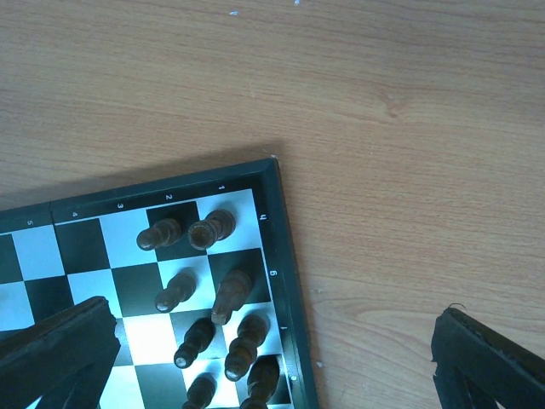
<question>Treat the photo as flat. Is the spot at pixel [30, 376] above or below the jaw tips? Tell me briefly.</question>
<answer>In the photo, the spot at pixel [30, 376] is below the jaw tips.</answer>
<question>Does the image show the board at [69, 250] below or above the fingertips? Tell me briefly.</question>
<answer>In the image, the board at [69, 250] is above the fingertips.</answer>
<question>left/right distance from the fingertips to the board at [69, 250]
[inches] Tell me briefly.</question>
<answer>5.0 inches left or so.</answer>
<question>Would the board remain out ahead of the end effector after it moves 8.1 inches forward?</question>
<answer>No</answer>
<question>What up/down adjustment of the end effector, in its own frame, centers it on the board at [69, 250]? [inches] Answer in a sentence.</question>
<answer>You'd move 1.7 inches down.</answer>
